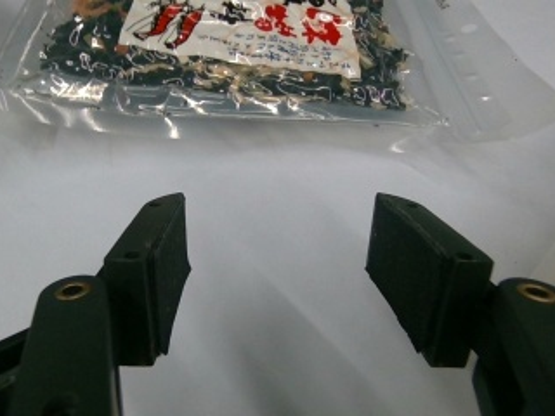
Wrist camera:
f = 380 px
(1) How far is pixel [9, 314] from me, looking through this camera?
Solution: approx. 12.6 cm
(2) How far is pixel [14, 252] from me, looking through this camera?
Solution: approx. 13.9 cm
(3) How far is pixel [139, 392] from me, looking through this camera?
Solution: approx. 11.6 cm
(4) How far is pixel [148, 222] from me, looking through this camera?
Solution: approx. 8.1 cm
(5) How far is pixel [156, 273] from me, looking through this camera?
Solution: approx. 7.0 cm
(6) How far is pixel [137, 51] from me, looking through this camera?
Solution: approx. 17.0 cm
